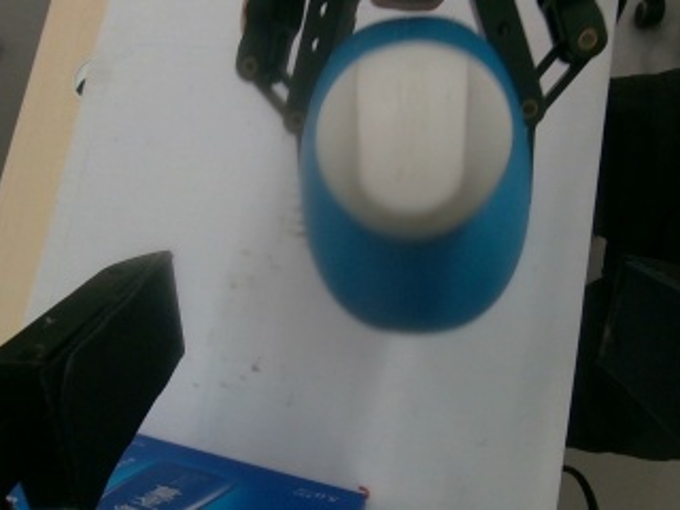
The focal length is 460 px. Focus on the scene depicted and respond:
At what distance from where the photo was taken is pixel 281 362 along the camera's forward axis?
15.77 inches

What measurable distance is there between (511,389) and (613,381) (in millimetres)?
131

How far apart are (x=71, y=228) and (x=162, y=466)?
254 mm

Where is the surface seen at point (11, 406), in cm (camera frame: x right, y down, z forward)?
(-4.2, 2.0, 5.9)

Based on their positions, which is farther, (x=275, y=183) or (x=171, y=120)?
(x=171, y=120)

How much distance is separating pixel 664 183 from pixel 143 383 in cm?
53.2

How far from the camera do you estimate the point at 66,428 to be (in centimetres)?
6.2

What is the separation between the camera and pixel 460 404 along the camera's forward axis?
36.9cm

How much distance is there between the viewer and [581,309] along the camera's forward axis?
1.201 feet

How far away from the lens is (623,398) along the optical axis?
1.367 ft

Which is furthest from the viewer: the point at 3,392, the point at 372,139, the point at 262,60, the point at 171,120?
the point at 171,120

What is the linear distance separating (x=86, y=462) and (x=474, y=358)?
34.4 cm

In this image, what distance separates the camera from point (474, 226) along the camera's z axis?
0.274 feet

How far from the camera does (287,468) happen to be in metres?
0.385

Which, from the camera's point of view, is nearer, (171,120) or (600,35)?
(600,35)

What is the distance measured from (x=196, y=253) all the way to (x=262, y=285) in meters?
0.072

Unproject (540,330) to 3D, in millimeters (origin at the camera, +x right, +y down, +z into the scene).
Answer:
(161, 61, 368)

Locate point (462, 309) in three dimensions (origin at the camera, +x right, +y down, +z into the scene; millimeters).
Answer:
(26, 11, 98)

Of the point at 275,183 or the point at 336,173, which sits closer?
the point at 336,173

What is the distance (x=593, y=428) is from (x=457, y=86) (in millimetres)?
475

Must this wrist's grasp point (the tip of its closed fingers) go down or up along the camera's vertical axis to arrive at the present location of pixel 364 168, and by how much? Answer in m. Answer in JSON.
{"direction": "up", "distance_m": 0.023}

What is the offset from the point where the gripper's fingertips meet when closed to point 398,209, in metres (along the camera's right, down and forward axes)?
(-0.001, -0.015, -0.034)

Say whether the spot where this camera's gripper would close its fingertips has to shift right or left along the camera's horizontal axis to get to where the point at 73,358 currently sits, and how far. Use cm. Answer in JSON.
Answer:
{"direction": "left", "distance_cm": 4.7}

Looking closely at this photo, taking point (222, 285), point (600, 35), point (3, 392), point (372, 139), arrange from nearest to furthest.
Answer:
point (3, 392) < point (372, 139) < point (600, 35) < point (222, 285)

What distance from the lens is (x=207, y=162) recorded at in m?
0.445

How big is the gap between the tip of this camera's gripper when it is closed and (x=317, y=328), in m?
0.293

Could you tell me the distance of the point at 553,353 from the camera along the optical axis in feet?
1.191
